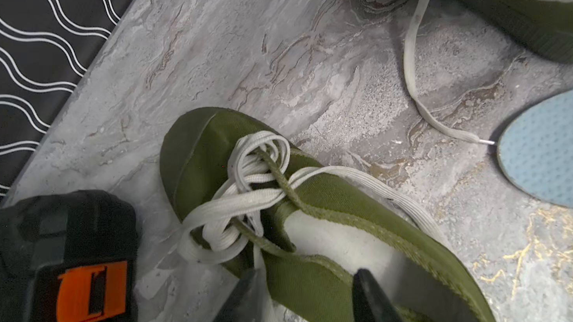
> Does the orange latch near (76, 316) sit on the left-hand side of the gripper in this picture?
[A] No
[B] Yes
[B] Yes
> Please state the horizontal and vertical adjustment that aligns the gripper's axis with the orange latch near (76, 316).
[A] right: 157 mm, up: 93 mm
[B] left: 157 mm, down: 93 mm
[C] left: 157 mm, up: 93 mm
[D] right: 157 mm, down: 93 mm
[B] left: 157 mm, down: 93 mm
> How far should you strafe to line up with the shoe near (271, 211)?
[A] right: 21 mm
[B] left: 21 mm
[B] left: 21 mm
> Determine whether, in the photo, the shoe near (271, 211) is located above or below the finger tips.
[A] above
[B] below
[A] above
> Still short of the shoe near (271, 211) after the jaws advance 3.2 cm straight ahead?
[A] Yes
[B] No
[A] Yes
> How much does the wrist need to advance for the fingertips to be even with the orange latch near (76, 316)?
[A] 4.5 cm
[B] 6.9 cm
[A] 4.5 cm
